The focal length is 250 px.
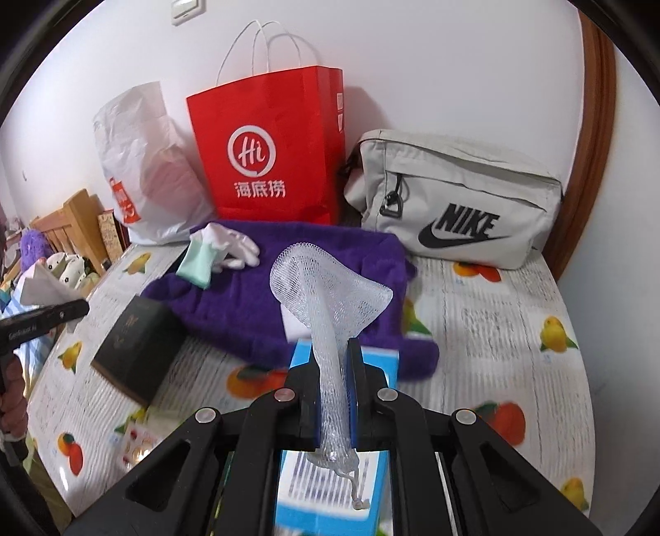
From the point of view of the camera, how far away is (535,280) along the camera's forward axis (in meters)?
0.332

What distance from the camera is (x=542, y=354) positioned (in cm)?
23.7

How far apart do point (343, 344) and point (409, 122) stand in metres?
0.415

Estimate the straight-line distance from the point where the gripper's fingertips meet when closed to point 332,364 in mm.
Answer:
39

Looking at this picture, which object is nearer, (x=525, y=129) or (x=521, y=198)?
(x=521, y=198)

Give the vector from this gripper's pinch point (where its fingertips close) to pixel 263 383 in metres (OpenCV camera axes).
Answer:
(-0.077, 0.072, 0.115)

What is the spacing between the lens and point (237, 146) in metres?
0.331

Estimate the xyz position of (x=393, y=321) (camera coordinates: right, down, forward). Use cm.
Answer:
(6.1, 4.4, 26.2)

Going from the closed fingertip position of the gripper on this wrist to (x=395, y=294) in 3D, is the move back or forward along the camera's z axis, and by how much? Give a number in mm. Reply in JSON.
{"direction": "forward", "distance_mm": 155}

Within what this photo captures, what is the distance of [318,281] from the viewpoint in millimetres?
121

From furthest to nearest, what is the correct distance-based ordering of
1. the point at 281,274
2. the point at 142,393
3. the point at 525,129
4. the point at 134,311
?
the point at 525,129 → the point at 134,311 → the point at 142,393 → the point at 281,274

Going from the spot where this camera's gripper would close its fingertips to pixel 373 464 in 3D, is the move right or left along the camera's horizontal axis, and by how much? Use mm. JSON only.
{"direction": "right", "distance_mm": 25}

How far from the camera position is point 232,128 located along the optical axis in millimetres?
310

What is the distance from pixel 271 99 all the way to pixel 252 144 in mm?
77

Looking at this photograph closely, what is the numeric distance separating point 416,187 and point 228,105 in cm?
29.9

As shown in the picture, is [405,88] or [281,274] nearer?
[281,274]

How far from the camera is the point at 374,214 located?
36.5cm

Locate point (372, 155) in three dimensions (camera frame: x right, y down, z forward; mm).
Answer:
(53, -176, 327)

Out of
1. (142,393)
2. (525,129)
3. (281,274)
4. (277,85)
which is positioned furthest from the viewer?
(525,129)

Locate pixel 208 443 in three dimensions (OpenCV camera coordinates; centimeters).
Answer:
(-3.3, 4.3, 5.0)

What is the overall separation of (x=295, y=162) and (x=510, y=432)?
431 millimetres

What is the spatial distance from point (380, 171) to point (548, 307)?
334 mm

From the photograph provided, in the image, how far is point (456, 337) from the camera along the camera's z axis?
27.4 cm

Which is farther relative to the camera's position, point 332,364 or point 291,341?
point 291,341

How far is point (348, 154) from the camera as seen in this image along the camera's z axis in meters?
0.412

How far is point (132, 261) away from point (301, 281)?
51.6cm

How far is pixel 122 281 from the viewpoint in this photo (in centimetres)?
37.3
